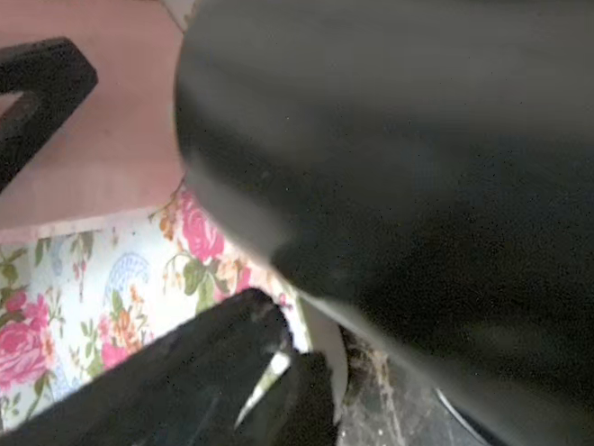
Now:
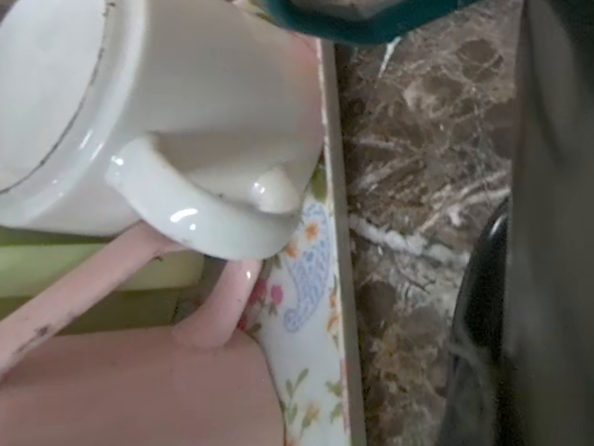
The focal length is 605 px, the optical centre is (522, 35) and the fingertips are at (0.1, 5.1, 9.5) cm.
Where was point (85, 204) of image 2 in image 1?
out of view
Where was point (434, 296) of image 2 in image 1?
out of view
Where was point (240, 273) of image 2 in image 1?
out of view
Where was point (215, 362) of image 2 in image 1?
[115, 7]
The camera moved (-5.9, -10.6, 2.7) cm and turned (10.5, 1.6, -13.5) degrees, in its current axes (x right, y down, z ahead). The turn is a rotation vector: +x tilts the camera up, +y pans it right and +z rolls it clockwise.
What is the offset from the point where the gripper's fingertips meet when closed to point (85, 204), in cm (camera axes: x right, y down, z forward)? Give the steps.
Same point in image 1: out of view, so can't triangulate
Depth by eye ≈ 17.3 cm
Right of the camera ≈ -12.6 cm
Down from the camera ≈ 4.5 cm
From the fingertips = (right, down, depth) − fingertips = (-12.6, 4.5, 17.3) − (0.1, 5.1, 9.5) = (-12.7, -0.6, 7.8) cm
Would the fingertips close on that exact spot? no
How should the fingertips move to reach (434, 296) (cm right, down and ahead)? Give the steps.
Same point in image 1: out of view, so can't triangulate
Depth by eye ≈ 19.6 cm
Right of the camera ≈ -2.9 cm
Down from the camera ≈ 7.9 cm
From the fingertips = (right, down, depth) − fingertips = (-2.9, 7.9, 19.6) − (0.1, 5.1, 9.5) = (-3.0, 2.8, 10.1) cm
Would the fingertips close on that exact spot? no
